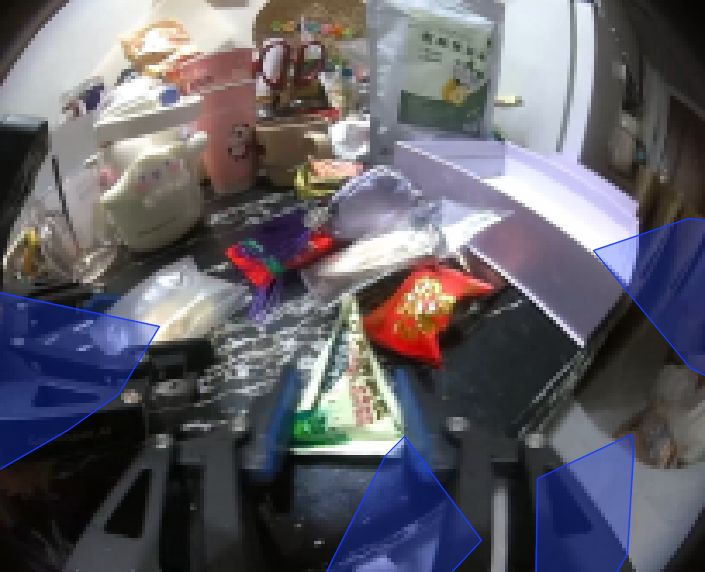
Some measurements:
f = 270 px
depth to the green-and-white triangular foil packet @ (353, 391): 10.1 cm.
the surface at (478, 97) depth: 25.0 cm.
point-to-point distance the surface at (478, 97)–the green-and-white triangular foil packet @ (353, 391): 37.8 cm.
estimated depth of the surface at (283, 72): 22.1 cm.
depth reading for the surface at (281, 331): 14.9 cm.
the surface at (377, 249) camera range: 13.6 cm.
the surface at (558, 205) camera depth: 26.5 cm.
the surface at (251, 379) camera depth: 12.8 cm.
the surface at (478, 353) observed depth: 13.6 cm.
